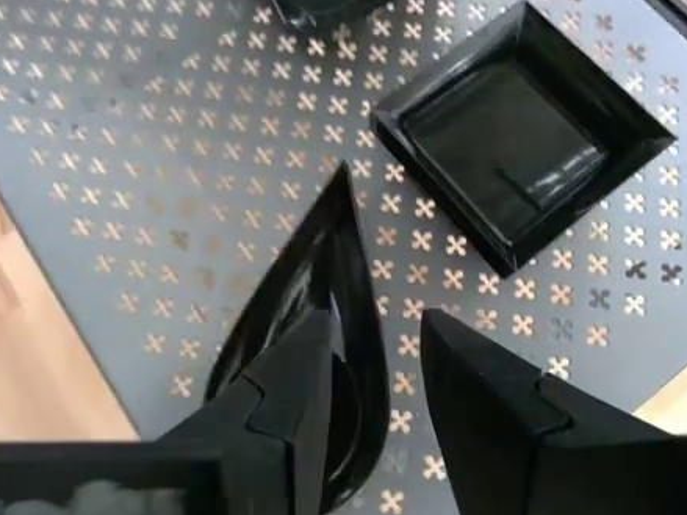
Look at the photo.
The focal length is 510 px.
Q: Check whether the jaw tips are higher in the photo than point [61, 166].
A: No.
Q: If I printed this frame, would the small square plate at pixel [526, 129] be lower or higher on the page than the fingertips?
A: Higher.
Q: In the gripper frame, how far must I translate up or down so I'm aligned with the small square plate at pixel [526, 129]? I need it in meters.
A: Up by 0.04 m.
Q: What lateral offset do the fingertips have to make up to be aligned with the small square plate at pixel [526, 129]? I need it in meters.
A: Right by 0.05 m.
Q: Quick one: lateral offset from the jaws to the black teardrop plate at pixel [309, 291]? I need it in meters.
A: Left by 0.02 m.
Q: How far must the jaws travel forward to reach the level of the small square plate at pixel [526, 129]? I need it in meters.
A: 0.06 m.
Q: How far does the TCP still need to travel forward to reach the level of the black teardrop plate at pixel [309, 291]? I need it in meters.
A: 0.04 m.
